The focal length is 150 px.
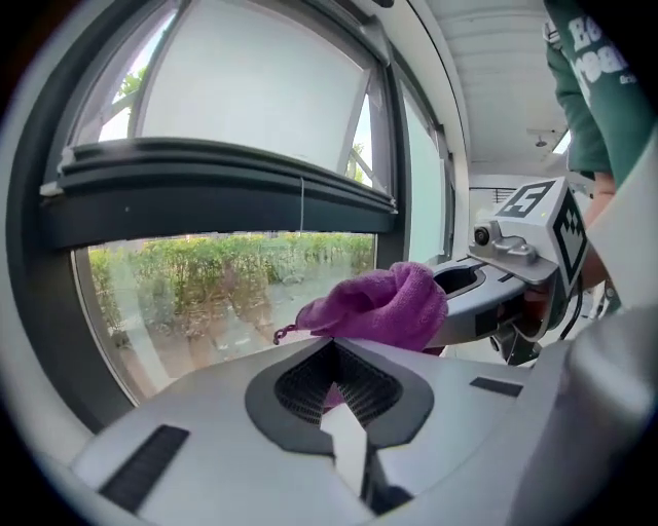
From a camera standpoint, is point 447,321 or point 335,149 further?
point 335,149

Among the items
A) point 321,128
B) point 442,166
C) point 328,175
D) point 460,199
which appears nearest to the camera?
point 328,175

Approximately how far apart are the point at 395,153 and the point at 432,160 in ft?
3.873

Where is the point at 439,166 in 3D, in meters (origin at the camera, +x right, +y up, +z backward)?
(1.312, 1.133, -1.466)

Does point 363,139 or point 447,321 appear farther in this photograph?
point 363,139

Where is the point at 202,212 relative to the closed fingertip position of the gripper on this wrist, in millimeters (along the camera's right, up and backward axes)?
(-185, 121, -64)

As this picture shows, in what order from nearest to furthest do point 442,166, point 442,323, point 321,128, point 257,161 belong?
point 442,323 < point 257,161 < point 321,128 < point 442,166

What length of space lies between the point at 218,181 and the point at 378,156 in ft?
1.877

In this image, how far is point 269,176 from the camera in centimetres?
21.7

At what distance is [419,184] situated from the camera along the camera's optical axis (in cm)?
97.0

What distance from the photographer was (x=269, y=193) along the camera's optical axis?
0.233 m

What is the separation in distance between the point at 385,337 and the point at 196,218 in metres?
0.256

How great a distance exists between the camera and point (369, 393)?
0.221 feet

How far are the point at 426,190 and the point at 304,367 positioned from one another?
1.454 meters

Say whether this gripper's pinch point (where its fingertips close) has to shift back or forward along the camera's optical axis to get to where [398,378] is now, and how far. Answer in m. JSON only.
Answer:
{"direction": "back", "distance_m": 0.056}

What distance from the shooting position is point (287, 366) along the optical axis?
66 millimetres

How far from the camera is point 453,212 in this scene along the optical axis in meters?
2.224

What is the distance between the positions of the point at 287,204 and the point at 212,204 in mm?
122

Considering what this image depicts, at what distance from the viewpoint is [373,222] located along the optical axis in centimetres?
47.0

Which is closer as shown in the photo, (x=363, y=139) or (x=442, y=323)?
(x=442, y=323)

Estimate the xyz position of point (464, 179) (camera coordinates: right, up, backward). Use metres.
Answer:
(2.292, 1.404, -1.979)

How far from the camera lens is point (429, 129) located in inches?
47.32

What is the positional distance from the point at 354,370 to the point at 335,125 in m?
0.769

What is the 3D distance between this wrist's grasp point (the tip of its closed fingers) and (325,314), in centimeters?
2.4

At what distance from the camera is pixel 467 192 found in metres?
2.000

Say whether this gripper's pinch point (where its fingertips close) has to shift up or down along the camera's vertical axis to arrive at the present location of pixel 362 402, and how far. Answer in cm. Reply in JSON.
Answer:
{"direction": "down", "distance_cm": 3.0}

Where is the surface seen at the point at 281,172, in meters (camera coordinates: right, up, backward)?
(-0.079, 0.145, -0.226)
